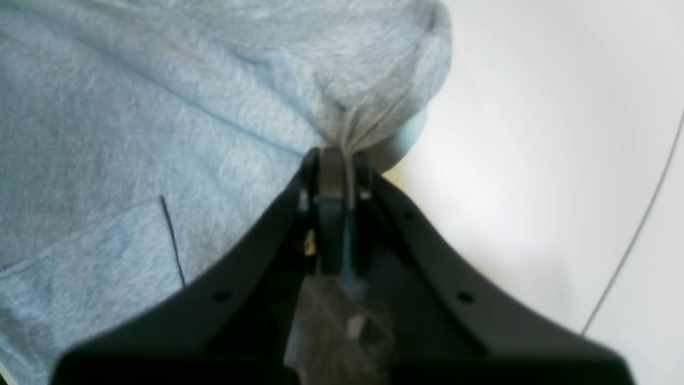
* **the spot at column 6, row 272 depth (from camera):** 20.5 cm
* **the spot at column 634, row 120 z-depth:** 13.2 cm
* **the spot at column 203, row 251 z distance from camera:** 17.5 cm
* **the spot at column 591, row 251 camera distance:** 13.3 cm
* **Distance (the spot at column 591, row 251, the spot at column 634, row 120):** 6.3 cm
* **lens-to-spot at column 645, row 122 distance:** 13.1 cm
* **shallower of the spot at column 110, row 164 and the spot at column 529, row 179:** the spot at column 529, row 179
